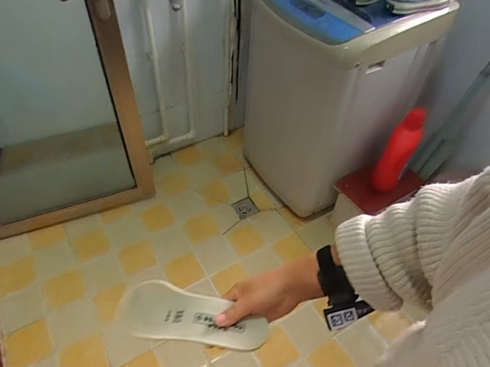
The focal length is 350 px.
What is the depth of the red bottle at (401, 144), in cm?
138.7
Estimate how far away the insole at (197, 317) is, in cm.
52.1
